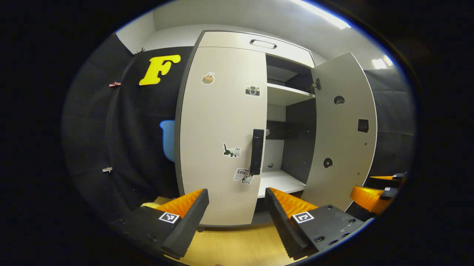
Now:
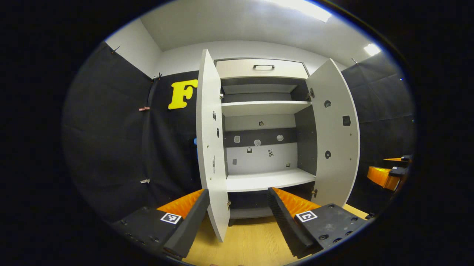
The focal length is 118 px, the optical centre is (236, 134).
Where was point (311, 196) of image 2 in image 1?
hidden
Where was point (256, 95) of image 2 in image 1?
hidden
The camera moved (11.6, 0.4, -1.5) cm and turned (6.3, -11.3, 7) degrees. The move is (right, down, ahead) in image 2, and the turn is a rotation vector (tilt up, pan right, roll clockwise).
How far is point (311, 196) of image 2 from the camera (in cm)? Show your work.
Same point in image 1: hidden, so can't triangulate
Estimated depth ≈ 49.2 cm
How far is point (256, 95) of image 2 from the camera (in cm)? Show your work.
Same point in image 1: hidden, so can't triangulate
Estimated depth ≈ 78.1 cm
